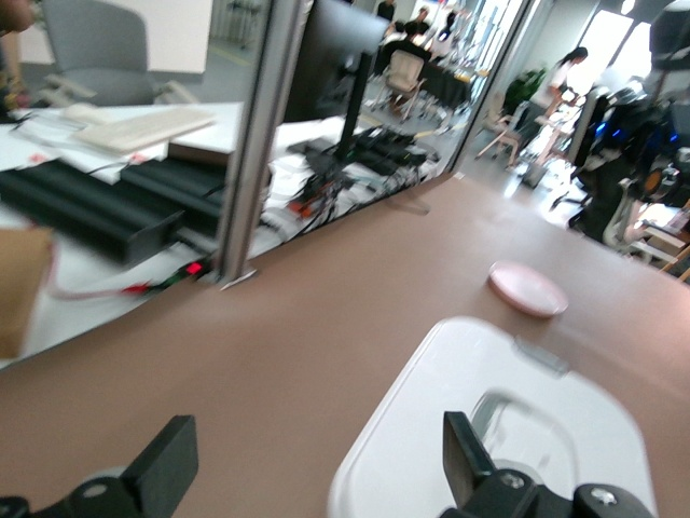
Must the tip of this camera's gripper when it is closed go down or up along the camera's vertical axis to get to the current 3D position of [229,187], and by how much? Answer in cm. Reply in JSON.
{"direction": "up", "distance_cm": 17.3}

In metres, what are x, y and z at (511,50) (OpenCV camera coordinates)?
(0.539, -0.704, 1.368)

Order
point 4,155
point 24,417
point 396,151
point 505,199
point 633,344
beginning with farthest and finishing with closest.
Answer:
point 505,199 → point 396,151 → point 633,344 → point 4,155 → point 24,417

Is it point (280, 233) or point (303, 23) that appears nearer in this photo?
point (303, 23)

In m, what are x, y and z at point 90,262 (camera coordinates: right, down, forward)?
(-0.384, -0.001, 0.616)

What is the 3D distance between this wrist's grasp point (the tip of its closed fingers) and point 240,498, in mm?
310

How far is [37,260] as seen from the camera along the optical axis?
54.1 centimetres

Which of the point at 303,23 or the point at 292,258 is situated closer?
the point at 303,23

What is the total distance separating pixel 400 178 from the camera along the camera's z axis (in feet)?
4.42

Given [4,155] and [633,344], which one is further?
[633,344]

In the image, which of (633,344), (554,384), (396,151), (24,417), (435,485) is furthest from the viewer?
(396,151)

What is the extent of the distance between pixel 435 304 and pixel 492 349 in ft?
1.05

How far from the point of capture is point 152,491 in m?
0.12

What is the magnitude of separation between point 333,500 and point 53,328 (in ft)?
1.38

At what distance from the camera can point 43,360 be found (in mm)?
461

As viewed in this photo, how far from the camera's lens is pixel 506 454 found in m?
0.37

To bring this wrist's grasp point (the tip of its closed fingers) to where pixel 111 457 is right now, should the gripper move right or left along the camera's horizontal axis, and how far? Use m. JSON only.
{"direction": "left", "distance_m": 0.219}

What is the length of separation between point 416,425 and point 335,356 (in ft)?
0.91

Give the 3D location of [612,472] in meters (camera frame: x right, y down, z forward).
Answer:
(0.254, 0.200, 0.397)

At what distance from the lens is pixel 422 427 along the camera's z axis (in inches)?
13.63

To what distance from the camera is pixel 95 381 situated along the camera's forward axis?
461mm

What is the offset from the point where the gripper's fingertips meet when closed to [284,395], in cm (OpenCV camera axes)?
(-7.1, 10.4, 36.2)

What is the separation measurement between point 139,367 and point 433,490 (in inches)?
14.46

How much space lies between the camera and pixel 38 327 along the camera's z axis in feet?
1.63

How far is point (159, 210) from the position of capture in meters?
0.70

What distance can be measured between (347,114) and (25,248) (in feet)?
2.67

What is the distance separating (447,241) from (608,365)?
0.46 meters
